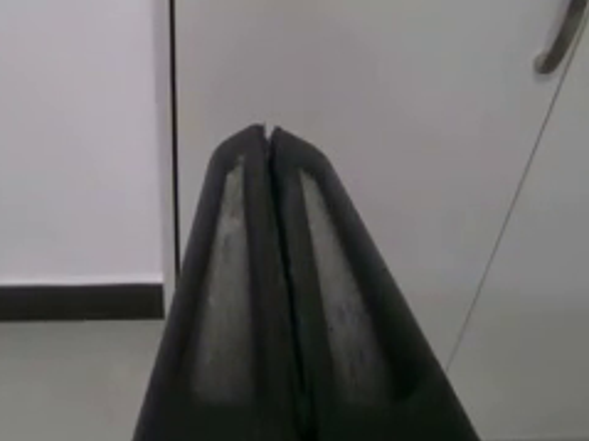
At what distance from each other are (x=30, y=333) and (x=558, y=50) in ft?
2.545

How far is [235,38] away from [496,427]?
551 millimetres

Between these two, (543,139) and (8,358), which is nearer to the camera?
(543,139)

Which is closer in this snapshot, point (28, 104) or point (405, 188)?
point (405, 188)

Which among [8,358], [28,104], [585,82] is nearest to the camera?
[585,82]

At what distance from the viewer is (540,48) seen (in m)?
0.482

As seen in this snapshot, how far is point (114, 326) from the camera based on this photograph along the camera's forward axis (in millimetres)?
1045

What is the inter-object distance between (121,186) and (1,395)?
1.024 feet

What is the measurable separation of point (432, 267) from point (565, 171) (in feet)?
0.392

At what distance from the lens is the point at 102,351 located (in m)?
1.018

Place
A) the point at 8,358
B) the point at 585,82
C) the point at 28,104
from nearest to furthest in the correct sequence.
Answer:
the point at 585,82 → the point at 28,104 → the point at 8,358

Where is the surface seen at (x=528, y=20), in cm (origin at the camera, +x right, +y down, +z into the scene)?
(12.9, -11.2, 46.5)

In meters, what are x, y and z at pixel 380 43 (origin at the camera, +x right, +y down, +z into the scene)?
(0.046, -0.099, 0.456)

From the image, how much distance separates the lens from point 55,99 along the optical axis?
0.790 m

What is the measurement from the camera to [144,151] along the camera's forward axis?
33.35 inches

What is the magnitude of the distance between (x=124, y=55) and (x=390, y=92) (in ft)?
1.188

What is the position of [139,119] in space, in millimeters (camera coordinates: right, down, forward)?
(-162, -105, 821)

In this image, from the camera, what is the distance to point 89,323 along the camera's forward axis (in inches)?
41.07

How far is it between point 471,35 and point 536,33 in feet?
0.124

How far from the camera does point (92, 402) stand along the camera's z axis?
97.4 centimetres

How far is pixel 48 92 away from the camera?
78.0 cm

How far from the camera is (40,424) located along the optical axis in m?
0.947

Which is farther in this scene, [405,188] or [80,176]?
[80,176]
